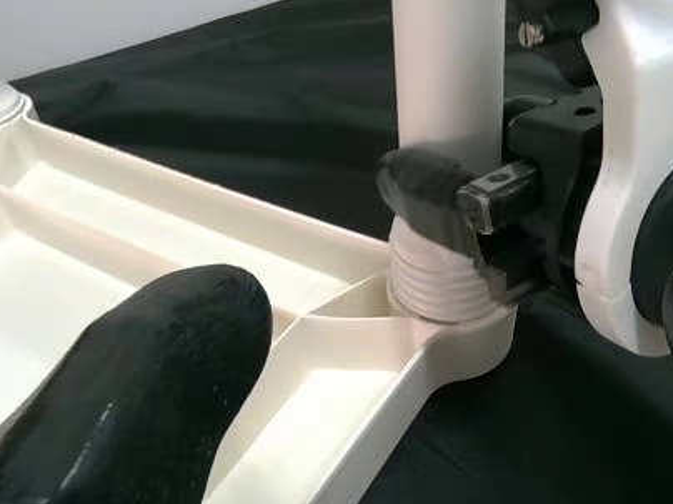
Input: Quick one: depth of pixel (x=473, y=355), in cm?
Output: Close to 25.6 centimeters.
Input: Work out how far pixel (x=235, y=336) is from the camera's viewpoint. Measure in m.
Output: It's 0.089 meters away.
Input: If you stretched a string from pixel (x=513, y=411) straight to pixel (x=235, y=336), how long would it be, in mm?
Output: The distance is about 187 millimeters.
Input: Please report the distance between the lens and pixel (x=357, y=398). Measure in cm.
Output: That's 24.7 centimeters.
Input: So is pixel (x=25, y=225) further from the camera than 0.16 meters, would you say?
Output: Yes
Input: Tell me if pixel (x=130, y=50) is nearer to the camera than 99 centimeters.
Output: Yes
